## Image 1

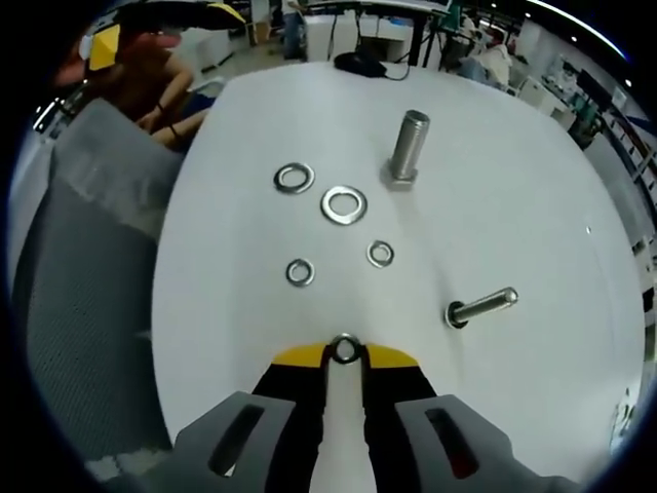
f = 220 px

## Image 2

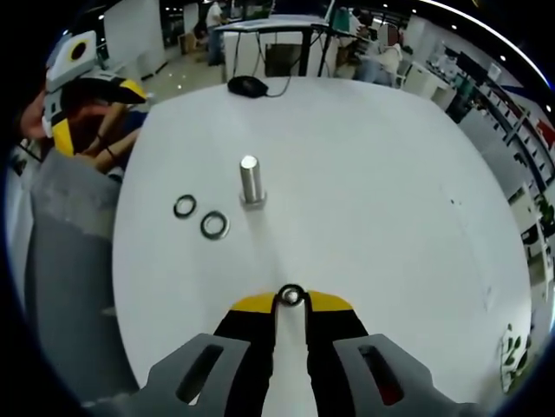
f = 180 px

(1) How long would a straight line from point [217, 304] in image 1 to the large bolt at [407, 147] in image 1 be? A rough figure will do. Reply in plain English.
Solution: distance from point [217, 304] in image 1 to the large bolt at [407, 147] in image 1 is roughly 18 cm
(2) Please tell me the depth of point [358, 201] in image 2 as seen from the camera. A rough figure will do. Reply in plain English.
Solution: From the look of it, point [358, 201] in image 2 is 24 cm from the camera.
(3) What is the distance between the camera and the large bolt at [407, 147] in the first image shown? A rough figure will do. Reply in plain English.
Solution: The large bolt at [407, 147] in the first image shown has a depth from the camera of 14 cm.
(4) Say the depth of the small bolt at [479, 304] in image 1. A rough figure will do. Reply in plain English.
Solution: The small bolt at [479, 304] in image 1 appears at a camera distance of 10 cm.
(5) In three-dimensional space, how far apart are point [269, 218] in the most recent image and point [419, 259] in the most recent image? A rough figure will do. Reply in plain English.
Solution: Taking depth into account, point [269, 218] in the most recent image and point [419, 259] in the most recent image are 21 cm apart.
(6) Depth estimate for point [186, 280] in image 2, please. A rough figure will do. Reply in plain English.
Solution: The z-distance from the camera to point [186, 280] in image 2 is 17 cm.
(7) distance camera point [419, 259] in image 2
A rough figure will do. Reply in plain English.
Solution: The depth of point [419, 259] in image 2 is 20 cm.
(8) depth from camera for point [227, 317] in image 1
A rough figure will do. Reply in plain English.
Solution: The distance from the camera to point [227, 317] in image 1 comes out to 13 cm.
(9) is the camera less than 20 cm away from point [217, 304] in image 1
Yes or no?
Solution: yes
